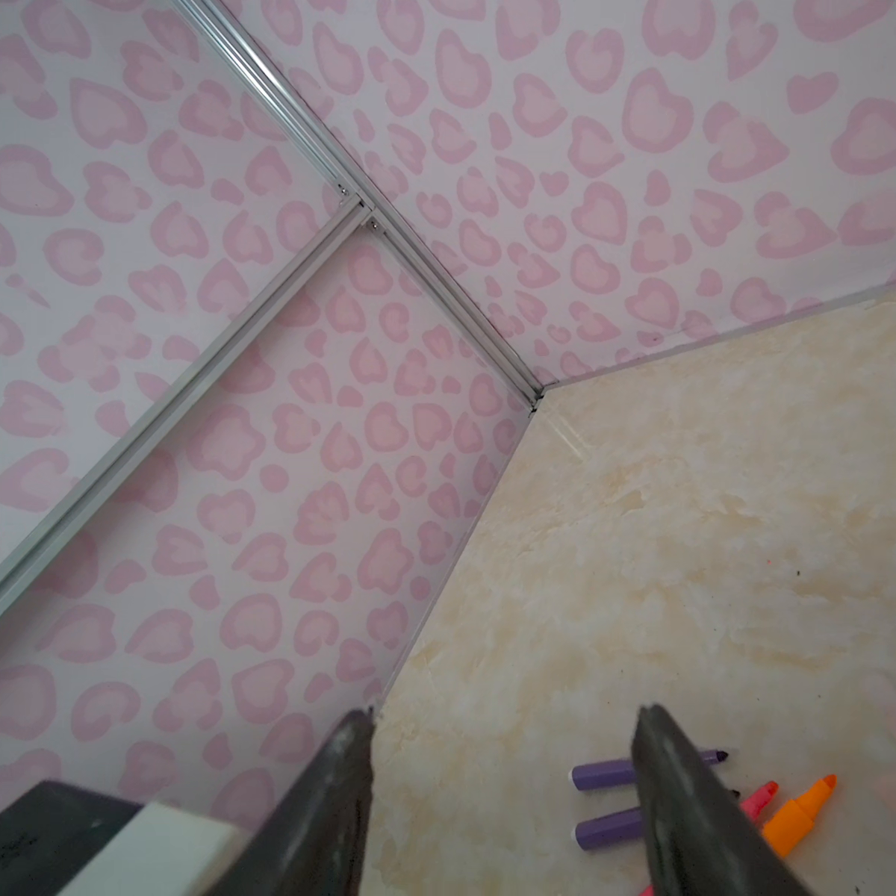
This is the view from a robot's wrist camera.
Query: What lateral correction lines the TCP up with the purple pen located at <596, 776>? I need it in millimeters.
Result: 74 millimeters to the right
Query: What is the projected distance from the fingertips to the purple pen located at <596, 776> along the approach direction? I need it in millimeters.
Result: 168 millimeters
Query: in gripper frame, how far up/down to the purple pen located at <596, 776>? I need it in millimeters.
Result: 281 millimeters down
